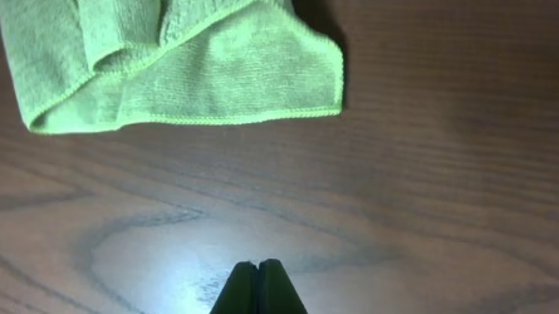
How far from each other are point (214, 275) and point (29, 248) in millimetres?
138

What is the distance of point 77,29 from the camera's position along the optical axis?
0.841 ft

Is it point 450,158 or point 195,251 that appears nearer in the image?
point 450,158

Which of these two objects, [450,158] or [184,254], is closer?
[450,158]

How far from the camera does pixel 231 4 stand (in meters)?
0.20

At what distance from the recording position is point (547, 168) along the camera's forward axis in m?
0.21

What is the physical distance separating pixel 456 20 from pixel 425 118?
0.180 feet

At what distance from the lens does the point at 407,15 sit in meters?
0.23

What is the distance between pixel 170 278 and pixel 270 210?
3.07 inches

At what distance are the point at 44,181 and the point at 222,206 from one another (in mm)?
132

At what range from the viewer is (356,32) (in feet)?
0.76

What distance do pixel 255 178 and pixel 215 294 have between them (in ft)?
0.24

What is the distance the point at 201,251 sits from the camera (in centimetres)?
24.8

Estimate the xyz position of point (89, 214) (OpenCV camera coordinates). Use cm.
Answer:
(-12.6, 3.8, 26.4)

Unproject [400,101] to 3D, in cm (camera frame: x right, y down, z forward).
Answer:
(6.6, -3.1, 22.6)

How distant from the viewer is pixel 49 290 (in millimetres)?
270

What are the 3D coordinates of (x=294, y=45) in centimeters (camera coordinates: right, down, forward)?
(0.9, -6.4, 23.4)

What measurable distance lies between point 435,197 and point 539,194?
0.160 feet

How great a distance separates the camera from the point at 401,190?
225 millimetres

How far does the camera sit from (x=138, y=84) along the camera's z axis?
0.25 metres

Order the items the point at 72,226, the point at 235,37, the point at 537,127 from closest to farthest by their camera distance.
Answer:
1. the point at 537,127
2. the point at 235,37
3. the point at 72,226

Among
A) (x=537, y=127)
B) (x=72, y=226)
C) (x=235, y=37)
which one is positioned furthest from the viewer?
(x=72, y=226)
